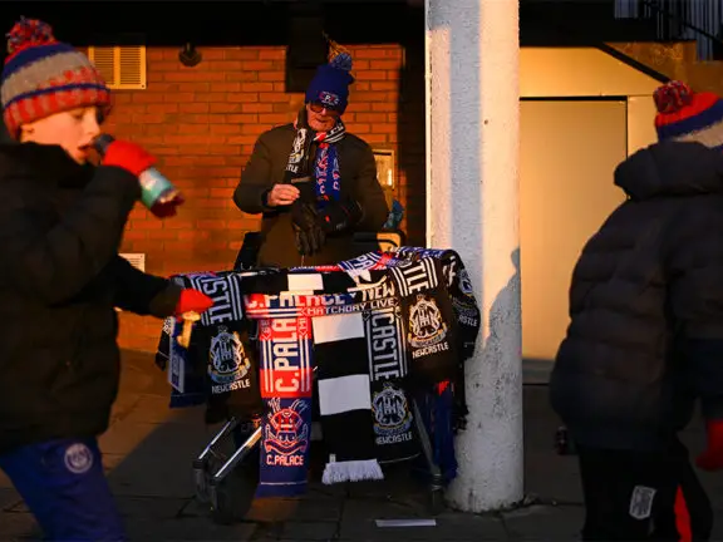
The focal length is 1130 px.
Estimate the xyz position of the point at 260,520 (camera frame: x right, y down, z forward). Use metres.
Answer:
(-0.47, 1.16, 5.23)

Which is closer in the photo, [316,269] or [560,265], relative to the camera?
[316,269]

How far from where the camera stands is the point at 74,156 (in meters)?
3.08

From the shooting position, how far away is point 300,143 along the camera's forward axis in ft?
18.4

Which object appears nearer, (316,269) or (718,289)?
(718,289)

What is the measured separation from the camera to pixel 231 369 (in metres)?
4.76

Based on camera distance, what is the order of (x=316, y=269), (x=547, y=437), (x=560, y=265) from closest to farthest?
1. (x=316, y=269)
2. (x=547, y=437)
3. (x=560, y=265)

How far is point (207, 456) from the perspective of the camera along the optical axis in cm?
509

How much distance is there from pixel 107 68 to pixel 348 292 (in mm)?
5787

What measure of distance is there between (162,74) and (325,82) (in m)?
4.79

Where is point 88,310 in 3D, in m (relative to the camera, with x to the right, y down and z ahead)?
(-0.72, 0.10, 2.96)

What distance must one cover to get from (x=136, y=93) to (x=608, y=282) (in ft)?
23.7

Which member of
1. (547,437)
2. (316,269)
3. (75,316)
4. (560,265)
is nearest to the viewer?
(75,316)

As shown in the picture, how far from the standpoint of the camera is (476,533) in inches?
199

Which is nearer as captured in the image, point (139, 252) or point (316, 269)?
point (316, 269)

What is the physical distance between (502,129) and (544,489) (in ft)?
6.16

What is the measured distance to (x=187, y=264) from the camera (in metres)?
9.89

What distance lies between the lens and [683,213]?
130 inches

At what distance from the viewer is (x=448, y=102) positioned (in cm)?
534

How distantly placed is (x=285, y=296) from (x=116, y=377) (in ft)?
5.82

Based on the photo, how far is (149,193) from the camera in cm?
293

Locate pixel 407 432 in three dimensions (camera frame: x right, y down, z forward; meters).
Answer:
(0.21, 0.72, 5.06)

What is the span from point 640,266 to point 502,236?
202cm
